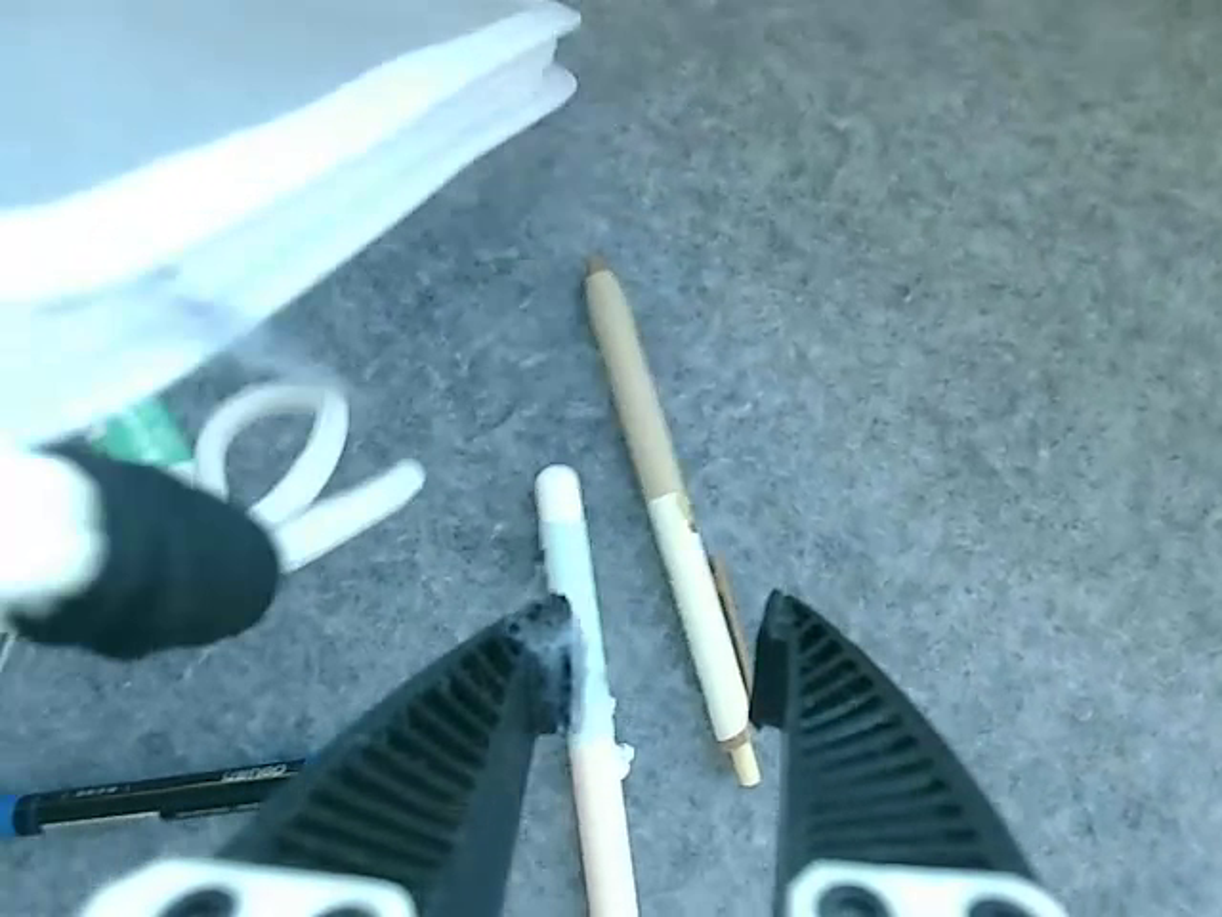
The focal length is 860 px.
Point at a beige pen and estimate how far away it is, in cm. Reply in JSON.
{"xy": [659, 495], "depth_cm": 22.8}
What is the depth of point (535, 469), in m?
0.231
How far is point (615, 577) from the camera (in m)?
0.229
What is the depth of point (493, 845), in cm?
9.7
